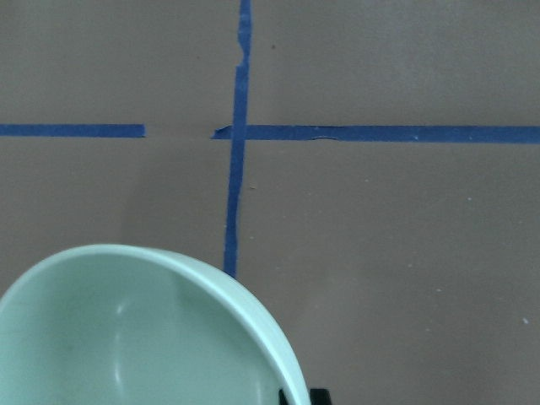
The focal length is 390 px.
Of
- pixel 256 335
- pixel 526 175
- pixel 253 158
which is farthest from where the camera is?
pixel 253 158

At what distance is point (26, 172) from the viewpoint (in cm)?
31.2

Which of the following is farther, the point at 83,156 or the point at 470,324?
the point at 83,156

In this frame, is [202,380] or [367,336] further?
[367,336]

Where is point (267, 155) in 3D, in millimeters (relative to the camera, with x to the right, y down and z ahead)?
(-3, -30, 261)

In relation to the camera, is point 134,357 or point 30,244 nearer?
point 134,357

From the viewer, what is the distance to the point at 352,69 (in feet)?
0.814

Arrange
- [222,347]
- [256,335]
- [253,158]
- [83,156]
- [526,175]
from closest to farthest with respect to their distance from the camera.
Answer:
[256,335] → [222,347] → [526,175] → [253,158] → [83,156]

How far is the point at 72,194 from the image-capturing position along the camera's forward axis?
0.300m

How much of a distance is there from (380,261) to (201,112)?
0.514 ft

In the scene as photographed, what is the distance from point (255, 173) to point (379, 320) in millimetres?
122

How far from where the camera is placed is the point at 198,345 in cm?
18.8

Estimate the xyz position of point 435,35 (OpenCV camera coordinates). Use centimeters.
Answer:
(10.0, -10.0, 23.6)

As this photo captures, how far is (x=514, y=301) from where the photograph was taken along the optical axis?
8.63 inches

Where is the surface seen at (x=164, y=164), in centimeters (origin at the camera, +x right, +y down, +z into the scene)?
(-7.6, -2.6, 28.0)

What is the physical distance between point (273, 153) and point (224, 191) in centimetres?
4.2

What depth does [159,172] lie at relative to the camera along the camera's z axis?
0.281 m

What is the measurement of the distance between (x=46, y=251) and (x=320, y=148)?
0.740 feet

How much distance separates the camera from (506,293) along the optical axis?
0.221 m

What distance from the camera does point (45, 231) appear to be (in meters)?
0.305

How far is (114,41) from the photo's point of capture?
11.61 inches

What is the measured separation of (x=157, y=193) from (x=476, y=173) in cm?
20.9

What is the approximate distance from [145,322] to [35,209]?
0.592ft
